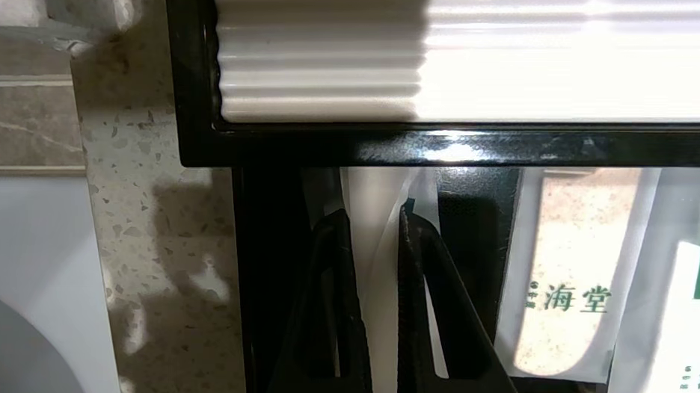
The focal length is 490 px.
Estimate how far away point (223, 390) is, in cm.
18.9
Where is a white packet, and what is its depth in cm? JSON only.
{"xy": [583, 207], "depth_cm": 14.0}
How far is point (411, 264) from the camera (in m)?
0.12
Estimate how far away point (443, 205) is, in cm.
14.4
